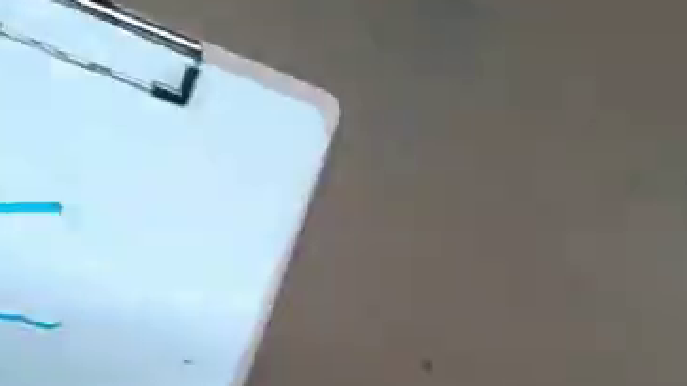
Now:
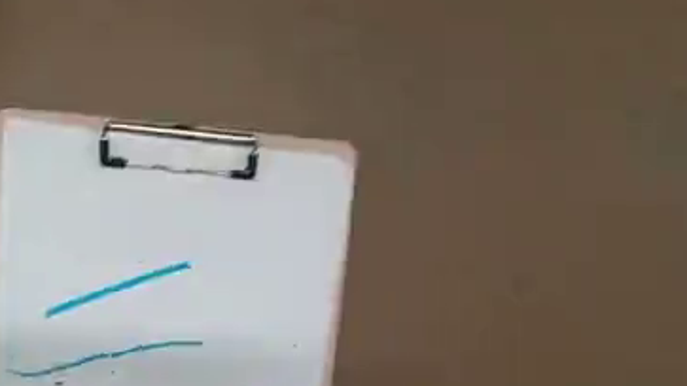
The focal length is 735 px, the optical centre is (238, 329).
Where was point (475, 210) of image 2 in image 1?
[479, 231]
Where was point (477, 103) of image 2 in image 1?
[515, 84]
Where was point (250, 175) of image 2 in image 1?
[182, 97]
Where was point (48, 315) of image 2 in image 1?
out of view
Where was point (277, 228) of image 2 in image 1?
[204, 183]
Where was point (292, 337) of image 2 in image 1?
[190, 347]
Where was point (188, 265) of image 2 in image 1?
[58, 207]
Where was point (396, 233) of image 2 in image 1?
[368, 235]
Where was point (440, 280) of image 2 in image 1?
[411, 315]
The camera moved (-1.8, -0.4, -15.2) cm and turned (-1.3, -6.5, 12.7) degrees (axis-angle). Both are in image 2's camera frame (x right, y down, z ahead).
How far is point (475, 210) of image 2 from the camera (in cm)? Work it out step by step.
Match in image 1: (479, 231)
Lens distortion: small
Corrected for the turn = (479, 231) rotated by (1.3, 6.5, -12.7) degrees = (545, 147)
Disparity in x = 545 − 475 = 70 px
Pixels from centre = 545 − 238 = 307 px
Depth = (focal length × move right − pixels from centre × move ahead) / disparity = (735 × (-1.8) − 307 × (-15.2)) / 70 = (-1323 − (-4666.4)) / 70 = 3343.4 / 70 = 47.8 cm
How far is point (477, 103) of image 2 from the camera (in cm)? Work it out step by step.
Match in image 1: (515, 84)
Lens distortion: small
Corrected for the turn = (515, 84) rotated by (1.3, 6.5, -12.7) degrees = (550, -14)
Disparity in y = -14 − 103 = -117 px
Pixels from centre = -14 − 329 = -343 px
Depth = (focal length × move down − pixels from centre × move ahead) / disparity = (735 × (-0.4) − (-343) × (-15.2)) / (-117) = (-294 − 5213.6) / (-117) = -5507.6 / (-117) = 47.1 cm
